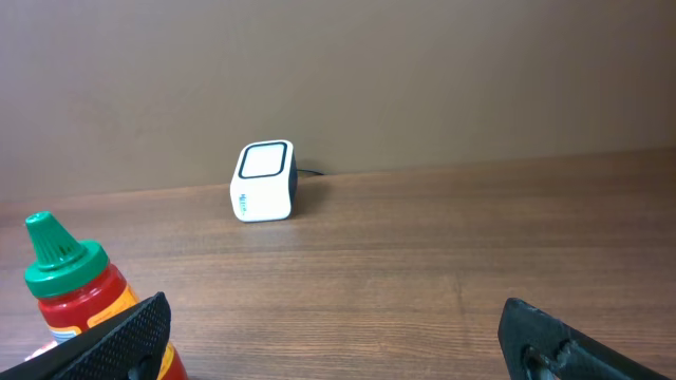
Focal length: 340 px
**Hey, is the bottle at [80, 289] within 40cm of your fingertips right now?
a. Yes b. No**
a

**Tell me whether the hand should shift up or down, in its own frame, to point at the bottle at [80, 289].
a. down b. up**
a

